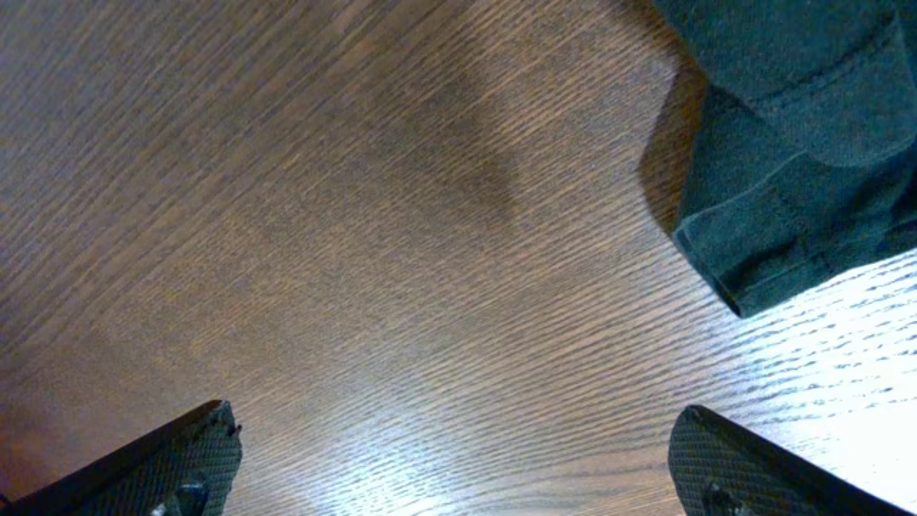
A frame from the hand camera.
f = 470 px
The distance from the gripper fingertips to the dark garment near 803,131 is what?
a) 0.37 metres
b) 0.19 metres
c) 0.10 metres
c) 0.10 metres
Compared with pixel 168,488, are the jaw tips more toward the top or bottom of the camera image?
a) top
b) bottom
a) top
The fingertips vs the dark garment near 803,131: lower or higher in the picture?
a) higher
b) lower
b) lower
